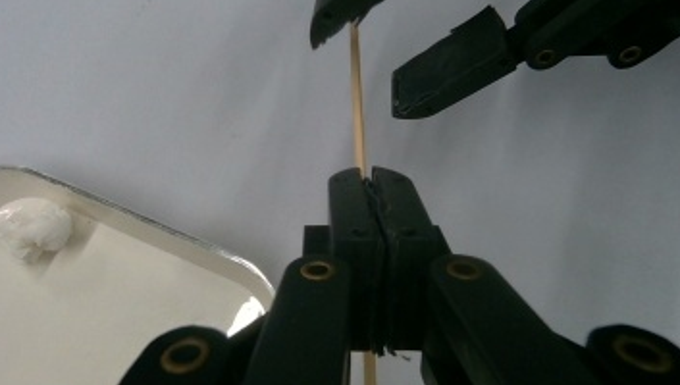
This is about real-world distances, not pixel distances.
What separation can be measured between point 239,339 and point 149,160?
138 millimetres

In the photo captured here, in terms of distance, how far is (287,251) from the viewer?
0.545 feet

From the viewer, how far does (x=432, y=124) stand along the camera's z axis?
0.589 feet

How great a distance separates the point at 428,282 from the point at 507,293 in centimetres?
1.3

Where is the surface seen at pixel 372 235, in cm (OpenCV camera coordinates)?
(0.6, 0.8, 8.1)

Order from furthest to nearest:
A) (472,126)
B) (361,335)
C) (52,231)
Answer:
(472,126)
(52,231)
(361,335)

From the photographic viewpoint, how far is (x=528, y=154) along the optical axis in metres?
0.174

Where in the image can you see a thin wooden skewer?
(357, 93)

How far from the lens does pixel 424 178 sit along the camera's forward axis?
0.173 meters

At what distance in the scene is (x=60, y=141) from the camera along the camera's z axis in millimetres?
182

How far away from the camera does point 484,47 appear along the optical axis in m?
0.123

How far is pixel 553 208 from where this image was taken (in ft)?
0.550

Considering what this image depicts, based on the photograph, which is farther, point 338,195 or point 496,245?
point 496,245

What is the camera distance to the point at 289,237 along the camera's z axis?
16.8cm

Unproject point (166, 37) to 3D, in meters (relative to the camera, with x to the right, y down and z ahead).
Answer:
(-0.084, -0.075, 0.197)

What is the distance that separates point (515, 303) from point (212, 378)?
0.045 metres

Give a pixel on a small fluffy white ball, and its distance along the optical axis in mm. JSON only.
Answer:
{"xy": [35, 230], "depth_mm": 150}

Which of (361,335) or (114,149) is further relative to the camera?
(114,149)

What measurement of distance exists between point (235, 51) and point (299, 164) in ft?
0.216
